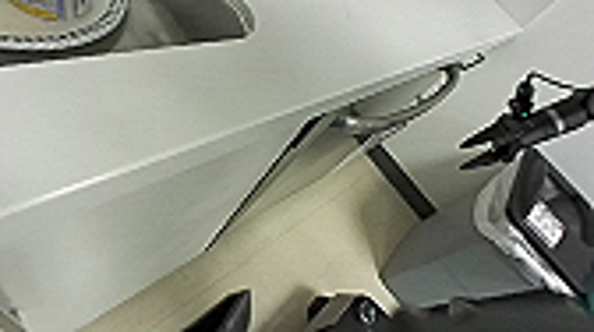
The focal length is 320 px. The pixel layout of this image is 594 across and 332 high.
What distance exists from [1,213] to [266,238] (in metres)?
1.113

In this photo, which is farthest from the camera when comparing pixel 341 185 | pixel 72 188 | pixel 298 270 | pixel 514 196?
pixel 341 185

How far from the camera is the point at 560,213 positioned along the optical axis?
100.1 cm

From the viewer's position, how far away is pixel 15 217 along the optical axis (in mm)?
185

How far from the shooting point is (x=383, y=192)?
1.756m

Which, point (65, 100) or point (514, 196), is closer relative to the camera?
point (65, 100)

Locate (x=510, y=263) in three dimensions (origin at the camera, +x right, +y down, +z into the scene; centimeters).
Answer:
(63.5, 28.9, 94.9)

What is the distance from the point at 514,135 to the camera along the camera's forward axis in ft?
2.021

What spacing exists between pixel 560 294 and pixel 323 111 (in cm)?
89.0

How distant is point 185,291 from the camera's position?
1.016 meters

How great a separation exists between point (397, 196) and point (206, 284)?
1157 mm

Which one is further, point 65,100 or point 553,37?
point 553,37

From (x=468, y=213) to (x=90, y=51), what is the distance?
1.288m

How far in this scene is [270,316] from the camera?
110.2 cm

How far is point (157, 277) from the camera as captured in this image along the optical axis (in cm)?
88.1

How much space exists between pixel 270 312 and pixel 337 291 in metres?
0.307

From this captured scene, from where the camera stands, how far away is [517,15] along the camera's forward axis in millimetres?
1148

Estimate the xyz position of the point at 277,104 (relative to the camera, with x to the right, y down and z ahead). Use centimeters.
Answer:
(-2.0, -6.5, 33.6)

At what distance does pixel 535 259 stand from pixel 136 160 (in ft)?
3.456

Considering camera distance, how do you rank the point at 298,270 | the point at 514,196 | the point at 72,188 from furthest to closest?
1. the point at 298,270
2. the point at 514,196
3. the point at 72,188

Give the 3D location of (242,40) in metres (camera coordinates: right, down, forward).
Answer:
(-0.062, -0.142, 0.363)

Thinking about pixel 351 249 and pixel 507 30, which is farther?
pixel 351 249

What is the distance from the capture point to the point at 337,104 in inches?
16.96
